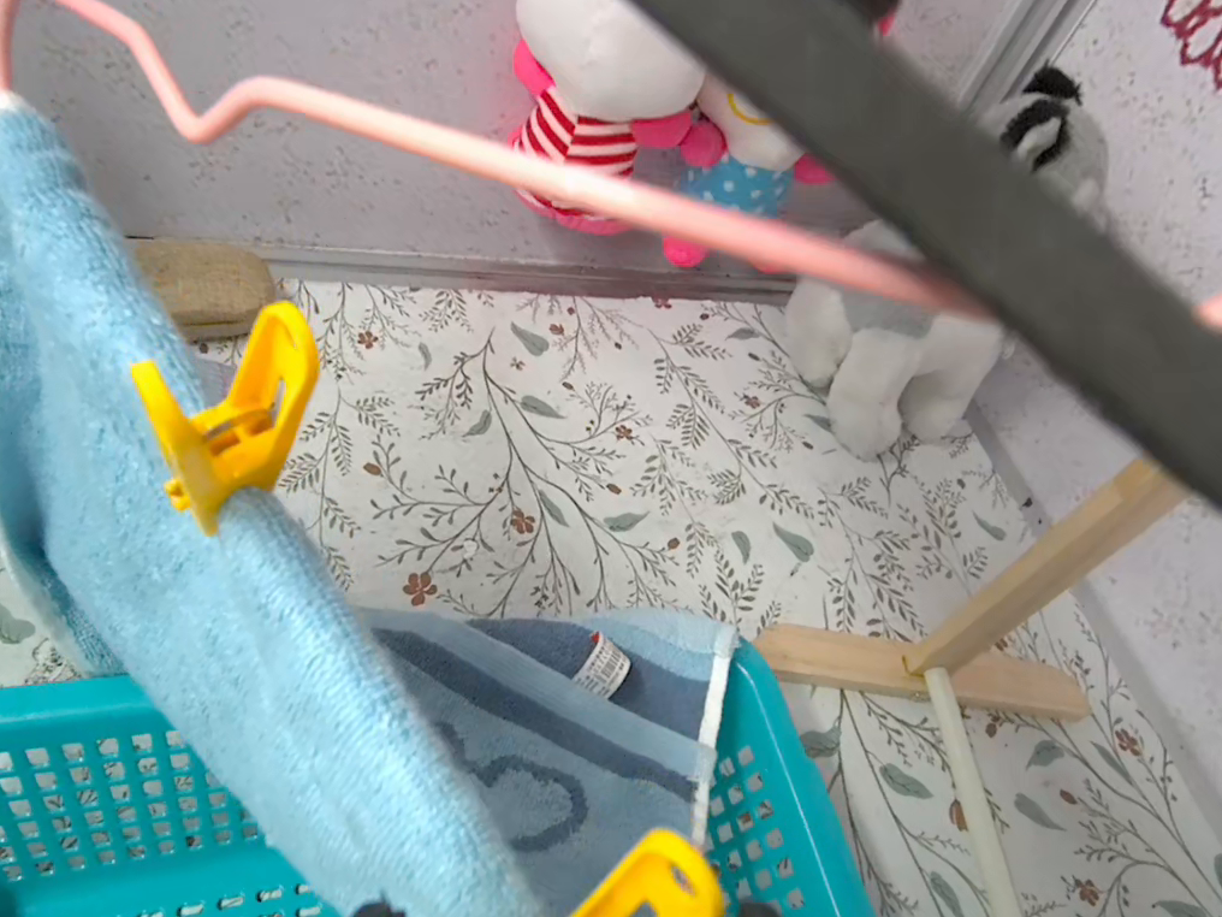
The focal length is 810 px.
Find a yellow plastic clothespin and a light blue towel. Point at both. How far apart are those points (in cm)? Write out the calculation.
Yellow plastic clothespin: at (226, 450), depth ~ 13.3 cm
Light blue towel: at (226, 620), depth ~ 15.0 cm
Gap in the image plane ~ 2.9 cm
Depth gap = 15.0 - 13.3 = 1.7 cm
Straight-line distance = sqrt(gap in the image plane**2 + depth gap**2) = sqrt(2.9**2 + 1.7**2) = 3.4 cm
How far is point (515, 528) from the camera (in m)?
0.487
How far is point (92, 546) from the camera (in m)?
0.193
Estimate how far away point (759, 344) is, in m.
0.648
